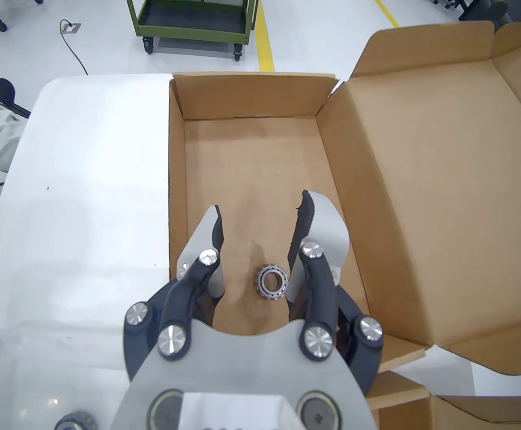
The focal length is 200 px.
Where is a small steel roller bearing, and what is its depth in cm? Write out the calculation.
Location: (272, 282)
Opposite edges: (264, 297), (277, 265)
Span in pixels = sqrt((277 - 264)^2 + (297 - 265)^2) = 35 px
Actual span: about 3.5 cm
Distance from the camera = focal length * actual span / span in pixels = 200 * 3.5 / 35 = 20.0 cm
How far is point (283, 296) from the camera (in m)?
0.210
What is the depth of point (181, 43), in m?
1.160
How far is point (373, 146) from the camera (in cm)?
20.8
